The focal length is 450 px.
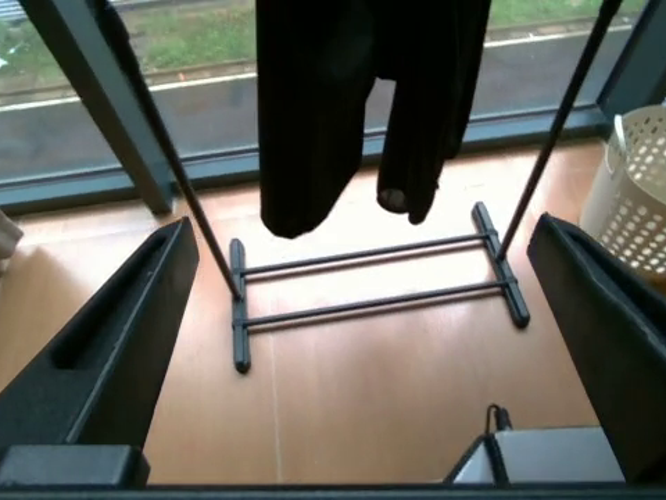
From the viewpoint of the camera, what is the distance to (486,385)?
1.083 m

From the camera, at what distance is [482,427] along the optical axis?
40.48 inches

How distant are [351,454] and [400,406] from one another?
0.524ft

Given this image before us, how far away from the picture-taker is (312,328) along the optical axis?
1.203 meters

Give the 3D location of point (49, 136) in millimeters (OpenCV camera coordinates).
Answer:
(-871, -347, 1365)

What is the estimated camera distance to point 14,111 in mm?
1280

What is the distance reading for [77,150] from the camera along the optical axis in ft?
4.663

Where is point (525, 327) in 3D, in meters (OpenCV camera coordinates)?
(0.496, 0.199, 1.158)

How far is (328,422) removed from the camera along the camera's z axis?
41.55 inches

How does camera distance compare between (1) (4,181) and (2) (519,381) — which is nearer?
(2) (519,381)

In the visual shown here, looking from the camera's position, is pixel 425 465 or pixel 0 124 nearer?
pixel 425 465

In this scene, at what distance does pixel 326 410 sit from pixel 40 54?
1163mm

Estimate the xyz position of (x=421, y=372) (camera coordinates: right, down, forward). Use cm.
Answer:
(21.7, 30.5, 111.2)

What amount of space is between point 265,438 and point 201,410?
0.177 meters

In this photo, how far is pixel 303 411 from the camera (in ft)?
3.525

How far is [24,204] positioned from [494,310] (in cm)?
148.0

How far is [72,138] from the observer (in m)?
1.379

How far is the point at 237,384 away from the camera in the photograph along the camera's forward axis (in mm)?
1127

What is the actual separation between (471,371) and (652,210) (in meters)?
0.565

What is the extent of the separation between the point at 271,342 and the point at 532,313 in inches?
27.22
